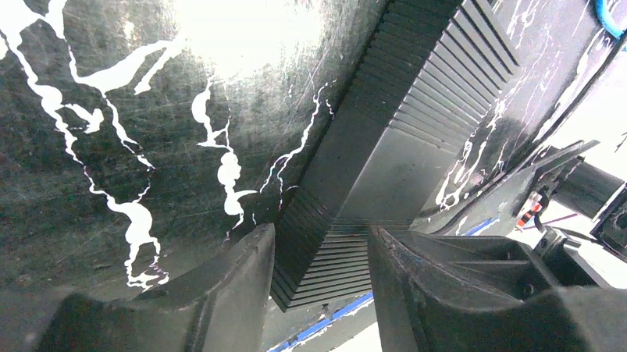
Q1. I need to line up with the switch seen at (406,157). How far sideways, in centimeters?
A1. 3.5 centimeters right

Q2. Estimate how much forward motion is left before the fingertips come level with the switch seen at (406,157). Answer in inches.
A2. Approx. 0.6 inches

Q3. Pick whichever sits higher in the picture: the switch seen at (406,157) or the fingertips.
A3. The switch seen at (406,157)

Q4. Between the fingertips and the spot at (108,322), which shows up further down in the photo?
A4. The spot at (108,322)

